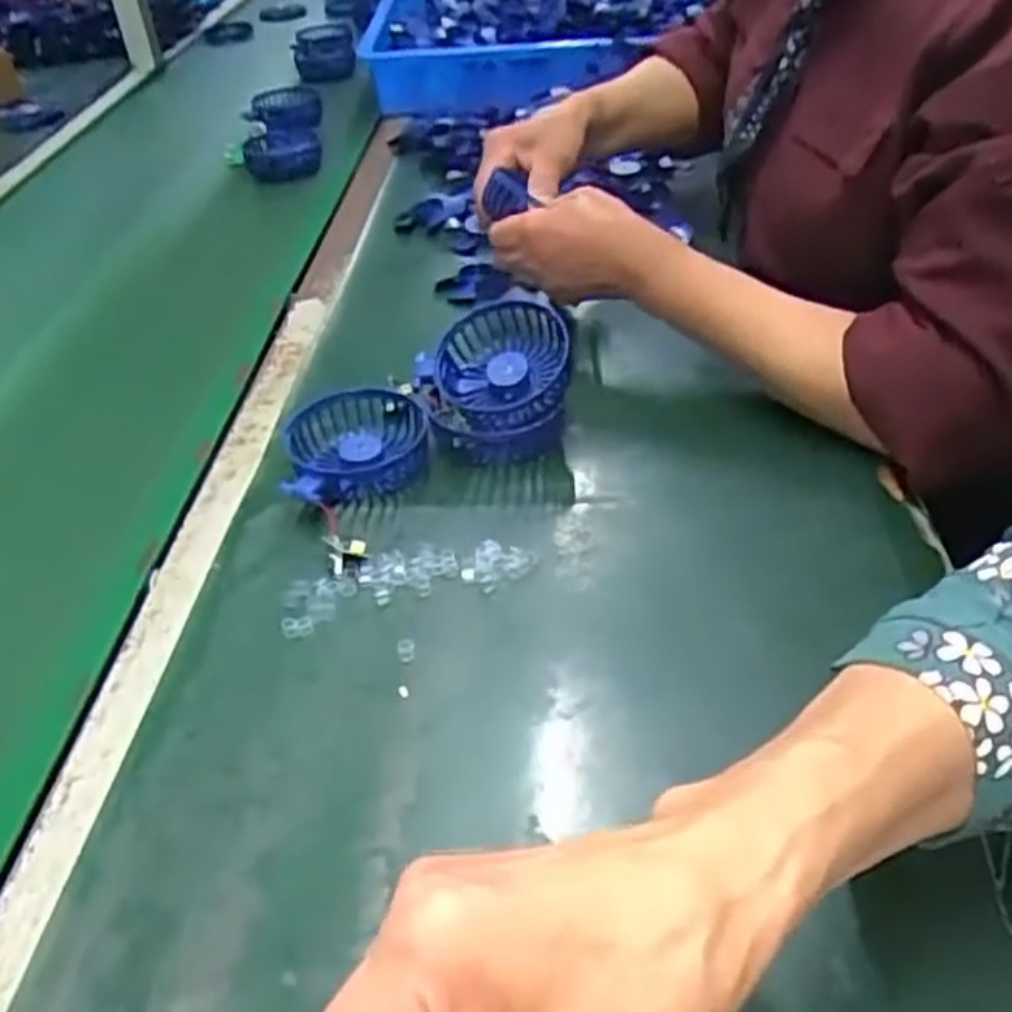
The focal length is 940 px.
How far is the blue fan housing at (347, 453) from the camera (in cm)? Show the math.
Edge pixels: (285, 446), (429, 446)
Actual span ≈ 9.3 cm
Span in pixels = 429 - 285 = 144 px
Distance from the camera = focal length × actual span / span in pixels = 940 × 9.3 / 144 = 60.7 cm
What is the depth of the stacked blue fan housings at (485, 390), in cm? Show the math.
Edge pixels: (502, 298), (502, 461)
Actual span ≈ 10.8 cm
Span in pixels = 461 - 298 = 163 px
Distance from the camera = focal length × actual span / span in pixels = 940 × 10.8 / 163 = 62.3 cm
